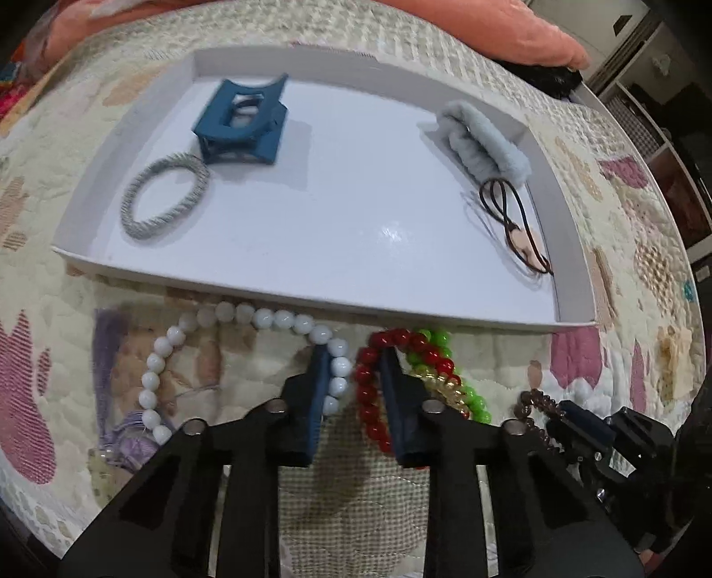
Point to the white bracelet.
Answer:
(153, 363)

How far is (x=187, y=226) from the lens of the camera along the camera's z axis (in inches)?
4.97

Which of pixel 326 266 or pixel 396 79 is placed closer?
pixel 326 266

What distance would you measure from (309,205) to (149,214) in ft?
0.317

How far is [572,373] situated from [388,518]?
171 mm

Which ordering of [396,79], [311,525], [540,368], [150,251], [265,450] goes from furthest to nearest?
1. [396,79]
2. [540,368]
3. [150,251]
4. [311,525]
5. [265,450]

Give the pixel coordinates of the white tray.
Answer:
(89, 177)

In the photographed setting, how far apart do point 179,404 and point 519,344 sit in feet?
0.653

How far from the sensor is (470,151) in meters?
0.174

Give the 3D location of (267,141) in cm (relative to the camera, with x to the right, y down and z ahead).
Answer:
(-5.2, -9.2, 14.4)

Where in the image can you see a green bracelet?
(438, 340)

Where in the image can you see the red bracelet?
(366, 400)

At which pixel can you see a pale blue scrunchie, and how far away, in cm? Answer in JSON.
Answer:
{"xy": [482, 140], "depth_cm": 16.1}

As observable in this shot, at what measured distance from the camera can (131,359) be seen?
0.102 metres

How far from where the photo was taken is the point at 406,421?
0.254 feet

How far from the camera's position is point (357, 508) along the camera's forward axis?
0.338ft

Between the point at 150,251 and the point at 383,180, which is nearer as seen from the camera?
the point at 150,251

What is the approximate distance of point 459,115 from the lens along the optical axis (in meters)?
0.164

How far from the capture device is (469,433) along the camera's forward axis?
67 millimetres

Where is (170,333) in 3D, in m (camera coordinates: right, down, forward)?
(-0.088, 0.020, 0.110)

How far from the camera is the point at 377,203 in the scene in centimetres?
15.6

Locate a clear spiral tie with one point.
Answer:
[447, 389]
